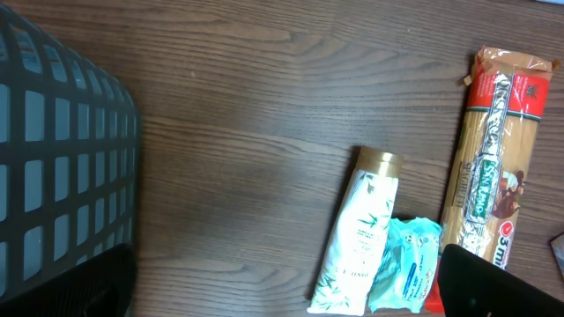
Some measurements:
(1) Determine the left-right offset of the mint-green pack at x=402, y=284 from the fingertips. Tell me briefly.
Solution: Roughly 13.9 centimeters right for the mint-green pack at x=402, y=284.
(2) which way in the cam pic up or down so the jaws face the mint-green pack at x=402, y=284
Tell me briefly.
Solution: Down, toward the mint-green pack at x=402, y=284.
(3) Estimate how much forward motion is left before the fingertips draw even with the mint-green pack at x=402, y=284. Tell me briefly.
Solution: Around 16.3 centimeters forward.
